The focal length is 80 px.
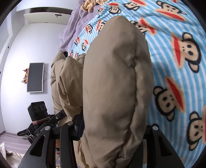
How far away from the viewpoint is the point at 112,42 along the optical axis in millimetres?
58

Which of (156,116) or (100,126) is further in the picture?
(156,116)

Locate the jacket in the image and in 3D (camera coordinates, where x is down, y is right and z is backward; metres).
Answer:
[115,77], at (-0.008, 0.011, -0.059)

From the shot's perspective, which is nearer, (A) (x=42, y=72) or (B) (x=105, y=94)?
(B) (x=105, y=94)

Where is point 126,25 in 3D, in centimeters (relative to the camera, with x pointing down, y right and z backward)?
(-5.8, 2.4, -5.5)

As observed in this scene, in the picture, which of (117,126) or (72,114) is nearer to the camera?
(117,126)

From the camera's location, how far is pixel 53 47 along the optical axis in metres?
1.713

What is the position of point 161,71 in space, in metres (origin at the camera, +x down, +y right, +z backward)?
(-0.033, 0.122, -0.123)

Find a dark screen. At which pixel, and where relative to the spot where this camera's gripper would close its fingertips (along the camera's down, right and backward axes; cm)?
(35, 77), offset (-28.0, -151.4, -122.8)

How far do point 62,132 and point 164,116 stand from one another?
18.3 centimetres

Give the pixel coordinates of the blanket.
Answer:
[179,64]

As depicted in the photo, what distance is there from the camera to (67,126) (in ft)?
0.246

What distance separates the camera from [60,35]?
1.052 m

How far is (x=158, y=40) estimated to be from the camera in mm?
114

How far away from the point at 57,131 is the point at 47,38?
2626mm

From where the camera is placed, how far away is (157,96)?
0.454 feet

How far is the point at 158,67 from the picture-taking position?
5.03 inches

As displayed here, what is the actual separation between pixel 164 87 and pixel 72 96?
16.9 cm

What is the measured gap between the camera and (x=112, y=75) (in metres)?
0.060

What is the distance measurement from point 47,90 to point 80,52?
63.67 inches
